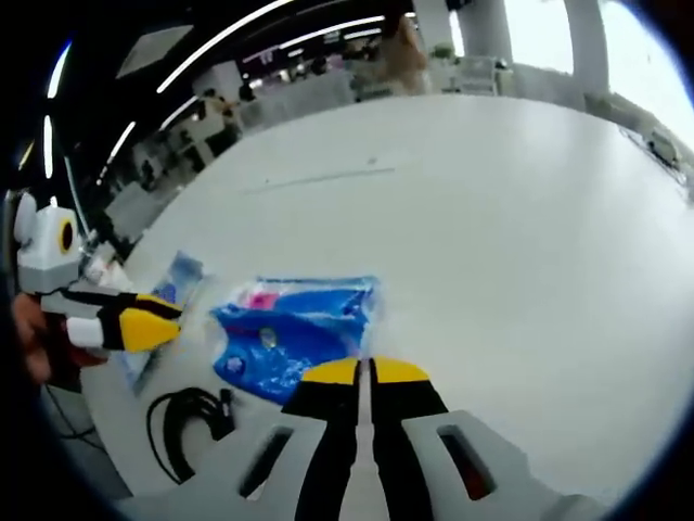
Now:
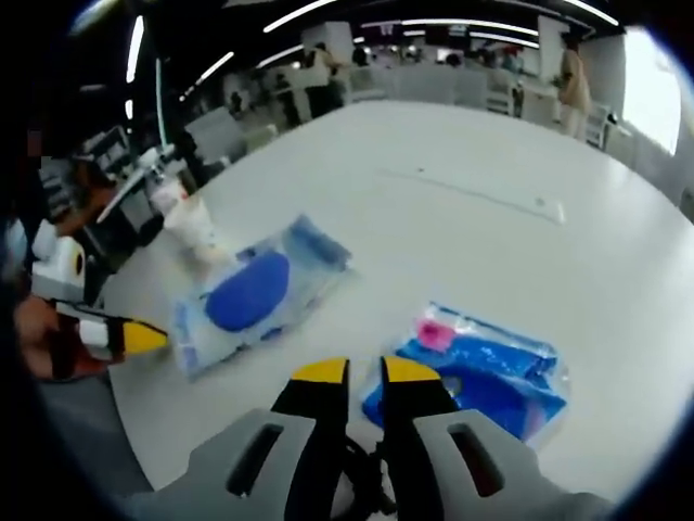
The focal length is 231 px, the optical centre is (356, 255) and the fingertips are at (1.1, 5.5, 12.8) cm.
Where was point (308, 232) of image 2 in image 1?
[182, 261]
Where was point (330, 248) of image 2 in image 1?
[191, 266]
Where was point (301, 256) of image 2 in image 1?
[181, 280]
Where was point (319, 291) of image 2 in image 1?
[189, 300]
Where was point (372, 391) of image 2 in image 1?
[219, 357]
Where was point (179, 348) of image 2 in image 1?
[123, 374]
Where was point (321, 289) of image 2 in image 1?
[190, 298]
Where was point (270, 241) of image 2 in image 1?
[164, 278]
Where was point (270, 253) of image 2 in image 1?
[165, 286]
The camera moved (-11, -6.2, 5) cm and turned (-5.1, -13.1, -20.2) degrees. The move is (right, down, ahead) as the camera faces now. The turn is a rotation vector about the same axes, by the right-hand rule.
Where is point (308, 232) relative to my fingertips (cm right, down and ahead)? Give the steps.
Same point in image 1: (182, 261)
Lens distortion: too large to triangulate
Depth ≈ 23.6 cm
Right of the camera = (x - centre x) * depth / focal length = (308 - 356) * 23.6 / 231 = -4.9 cm
Down from the camera = (y - centre y) * depth / focal length = (232 - 255) * 23.6 / 231 = -2.3 cm
From the fingertips = (right, down, depth) - fingertips = (-4.9, -2.3, 23.6) - (1.1, 5.5, 12.8) = (-6.0, -7.8, 10.8) cm
If I closed now, would that point be between the fingertips? no
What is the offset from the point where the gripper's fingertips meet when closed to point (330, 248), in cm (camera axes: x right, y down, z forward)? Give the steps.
Same point in image 1: (191, 266)
Lens distortion: too large to triangulate
Depth ≈ 21.6 cm
Right of the camera = (x - centre x) * depth / focal length = (330 - 356) * 21.6 / 231 = -2.4 cm
Down from the camera = (y - centre y) * depth / focal length = (248 - 255) * 21.6 / 231 = -0.7 cm
From the fingertips = (right, down, depth) - fingertips = (-2.4, -0.7, 21.6) - (1.1, 5.5, 12.8) = (-3.5, -6.2, 8.8) cm
If I closed now, would that point be between the fingertips? no
